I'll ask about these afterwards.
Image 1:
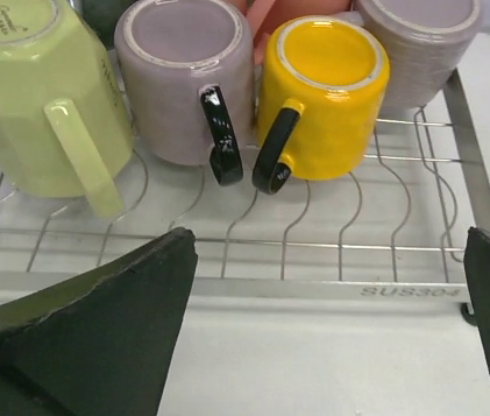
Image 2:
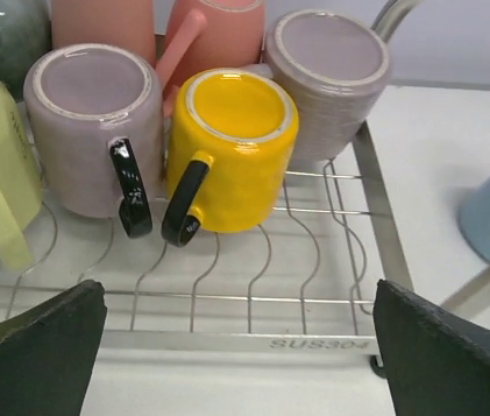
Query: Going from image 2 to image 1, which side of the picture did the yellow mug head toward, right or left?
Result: right
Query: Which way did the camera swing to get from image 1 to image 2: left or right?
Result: right
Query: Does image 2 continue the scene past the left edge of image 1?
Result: no
